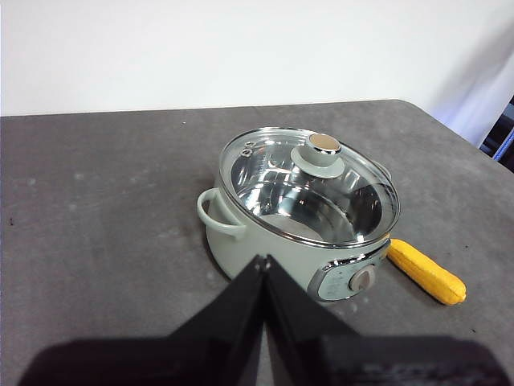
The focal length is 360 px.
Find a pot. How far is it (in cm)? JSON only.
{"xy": [295, 196], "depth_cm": 57.5}
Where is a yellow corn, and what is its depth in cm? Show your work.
Position in the image: (436, 281)
Opposite edges: (418, 283), (433, 261)
Size in pixels = sqrt((433 - 418)^2 + (283 - 261)^2) = 27 px
True size ≈ 3.9 cm
Distance from the camera = focal length * true size / size in pixels = 360 * 3.9 / 27 = 52.0 cm
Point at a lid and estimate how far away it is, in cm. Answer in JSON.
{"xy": [313, 190], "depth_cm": 55.8}
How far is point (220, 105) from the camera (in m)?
0.87
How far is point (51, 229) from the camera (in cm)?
49.4
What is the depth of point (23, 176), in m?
0.56
